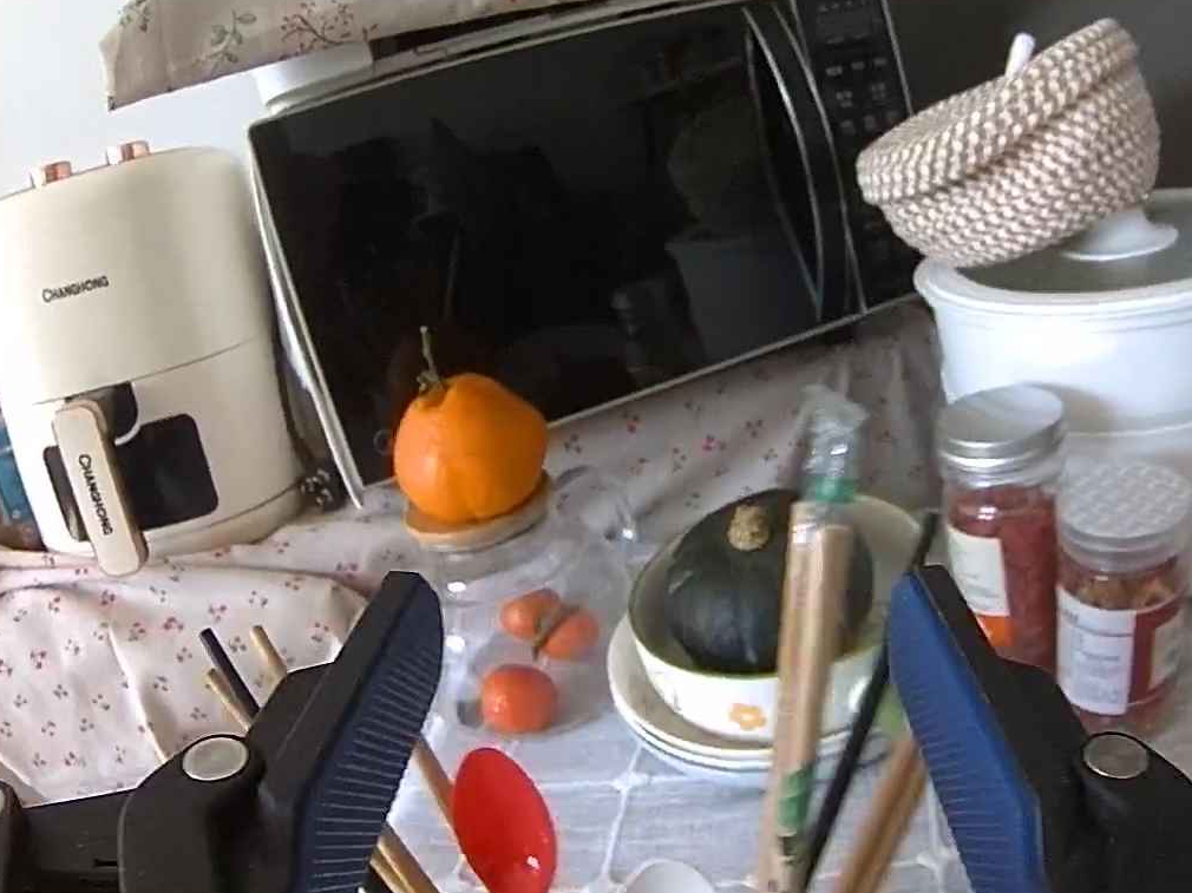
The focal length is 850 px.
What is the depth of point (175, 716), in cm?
47.5
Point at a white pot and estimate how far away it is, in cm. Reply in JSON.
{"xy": [1166, 326], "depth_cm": 33.5}
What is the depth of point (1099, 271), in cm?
39.4
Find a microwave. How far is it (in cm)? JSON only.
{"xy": [615, 198], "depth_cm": 55.8}
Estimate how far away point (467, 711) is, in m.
0.450
